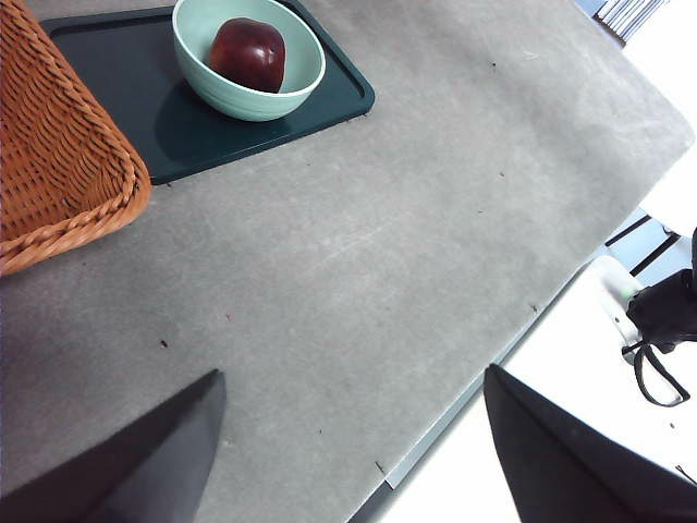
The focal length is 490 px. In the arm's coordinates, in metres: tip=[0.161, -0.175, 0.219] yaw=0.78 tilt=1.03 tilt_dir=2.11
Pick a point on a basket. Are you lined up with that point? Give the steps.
Basket: pixel (60, 163)
Where the gripper would land if lowered straight down: (226, 514)
Gap right in the picture ~ -0.137 m
Gap up in the picture ~ 0.185 m
Picture right, in the arm's axes = (cos(yaw), sin(yaw)) = (cos(0.78), sin(0.78)) = (0.711, 0.703)
Picture up, in the arm's axes = (-sin(yaw), cos(yaw)) = (-0.703, 0.711)
Move = gap right * picture right + gap up * picture up = -0.137 * (0.711, 0.703) + 0.185 * (-0.703, 0.711) = (-0.227, 0.035) m
Target = tip + move = (0.161, -0.175) + (-0.227, 0.035) = (-0.066, -0.140) m
Distance to move = sqrt((-0.227)**2 + 0.035**2) = 0.230 m
Lined up (within 0.02 m)? 0.230 >= 0.02, so no
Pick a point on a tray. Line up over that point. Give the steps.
Tray: pixel (164, 121)
Where the gripper would land if lowered straight down: (226, 514)
Gap right in the picture ~ -0.091 m
Gap up in the picture ~ 0.268 m
Picture right, in the arm's axes = (cos(yaw), sin(yaw)) = (cos(0.78), sin(0.78)) = (0.711, 0.703)
Picture up, in the arm's axes = (-sin(yaw), cos(yaw)) = (-0.703, 0.711)
Move = gap right * picture right + gap up * picture up = -0.091 * (0.711, 0.703) + 0.268 * (-0.703, 0.711) = (-0.253, 0.127) m
Target = tip + move = (0.161, -0.175) + (-0.253, 0.127) = (-0.092, -0.048) m
Distance to move = sqrt((-0.253)**2 + 0.127**2) = 0.283 m
Lined up already (within 0.02 m)? 0.283 >= 0.02, so no
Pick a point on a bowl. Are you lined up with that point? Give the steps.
Bowl: pixel (197, 33)
Where the gripper would land if lowered straight down: (226, 514)
Gap right in the picture ~ -0.084 m
Gap up in the picture ~ 0.343 m
Picture right, in the arm's axes = (cos(yaw), sin(yaw)) = (cos(0.78), sin(0.78)) = (0.711, 0.703)
Picture up, in the arm's axes = (-sin(yaw), cos(yaw)) = (-0.703, 0.711)
Move = gap right * picture right + gap up * picture up = -0.084 * (0.711, 0.703) + 0.343 * (-0.703, 0.711) = (-0.301, 0.185) m
Target = tip + move = (0.161, -0.175) + (-0.301, 0.185) = (-0.140, 0.010) m
Distance to move = sqrt((-0.301)**2 + 0.185**2) = 0.353 m
Lined up (within 0.02 m)? 0.353 >= 0.02, so no
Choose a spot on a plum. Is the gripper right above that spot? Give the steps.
Plum: pixel (248, 52)
Where the gripper would land if lowered straight down: (226, 514)
Gap right in the picture ~ -0.042 m (as if seen from straight overhead; perspective puts the point's pixel right of the landing spot)
Gap up in the picture ~ 0.307 m
Picture right, in the arm's axes = (cos(yaw), sin(yaw)) = (cos(0.78), sin(0.78)) = (0.711, 0.703)
Picture up, in the arm's axes = (-sin(yaw), cos(yaw)) = (-0.703, 0.711)
Move = gap right * picture right + gap up * picture up = -0.042 * (0.711, 0.703) + 0.307 * (-0.703, 0.711) = (-0.246, 0.189) m
Target = tip + move = (0.161, -0.175) + (-0.246, 0.189) = (-0.085, 0.014) m
Distance to move = sqrt((-0.246)**2 + 0.189**2) = 0.310 m
Lined up (within 0.02 m)? 0.310 >= 0.02, so no
